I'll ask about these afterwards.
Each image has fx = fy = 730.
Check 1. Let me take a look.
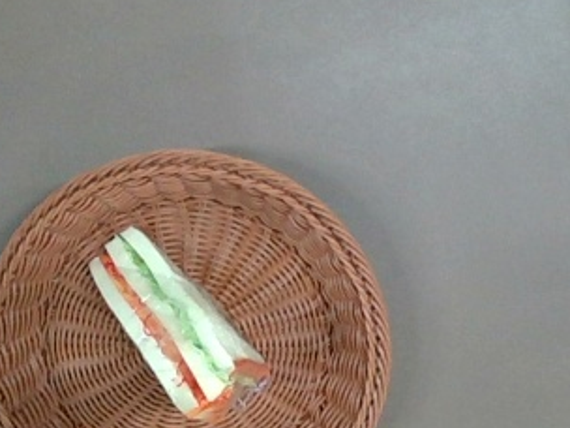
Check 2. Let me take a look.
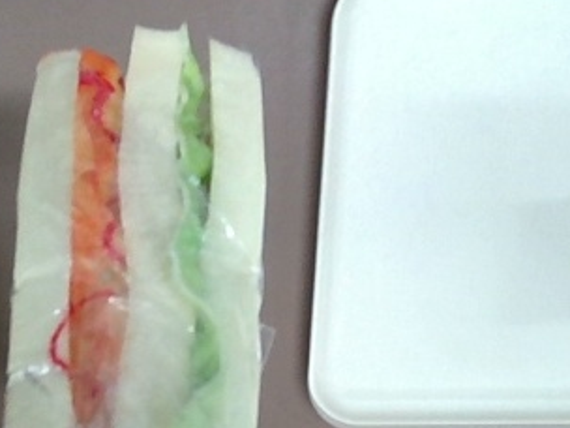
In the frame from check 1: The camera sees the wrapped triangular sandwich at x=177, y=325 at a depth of 46.7 cm.
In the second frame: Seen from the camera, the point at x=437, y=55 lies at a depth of 40.2 cm.
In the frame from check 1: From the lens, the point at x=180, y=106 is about 54.7 cm away.
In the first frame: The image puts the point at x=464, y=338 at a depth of 58.3 cm.
